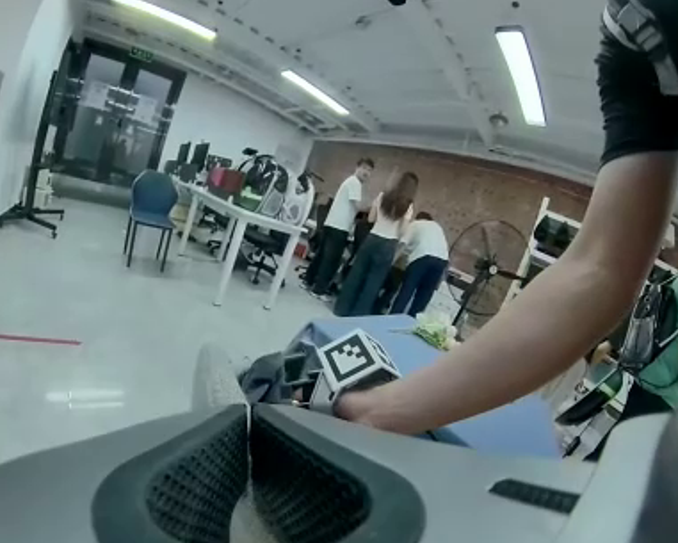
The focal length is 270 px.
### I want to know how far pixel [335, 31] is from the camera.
251.6 centimeters

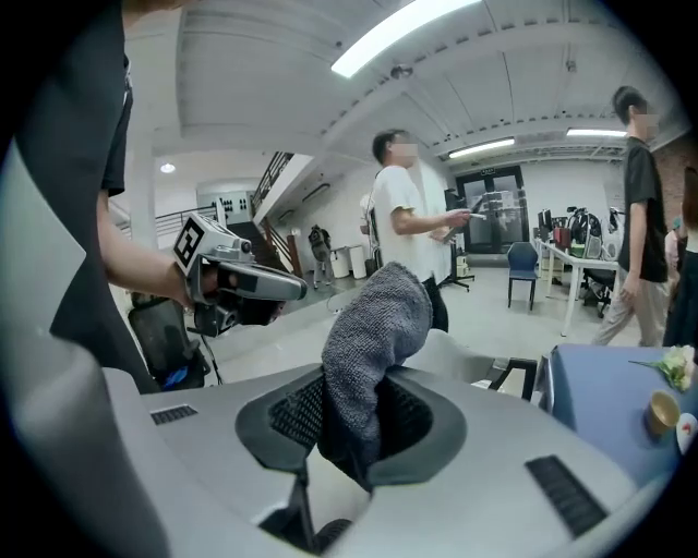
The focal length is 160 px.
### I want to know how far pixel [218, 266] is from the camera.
16.4 centimeters

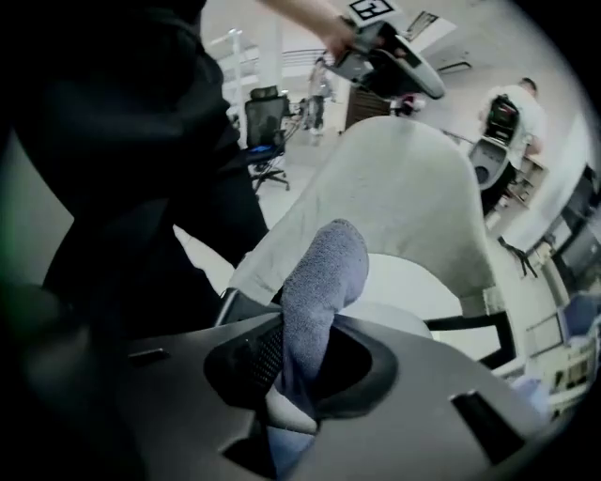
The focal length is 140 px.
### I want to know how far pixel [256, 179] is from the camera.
161.7 centimeters

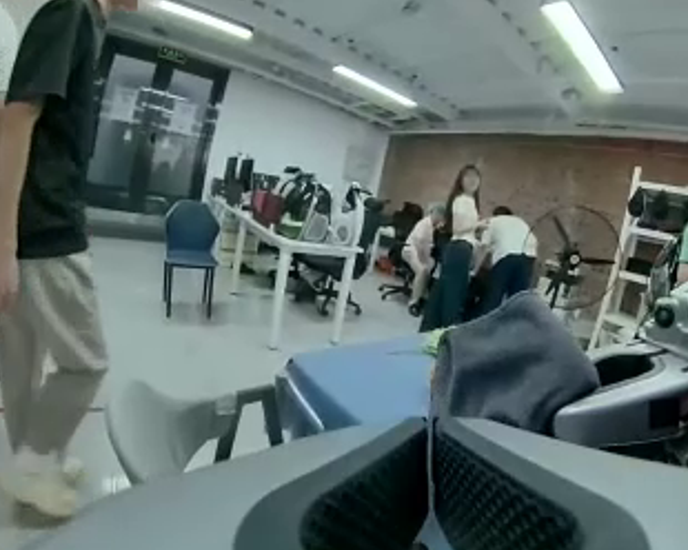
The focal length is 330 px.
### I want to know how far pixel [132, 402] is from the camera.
50.4 centimeters

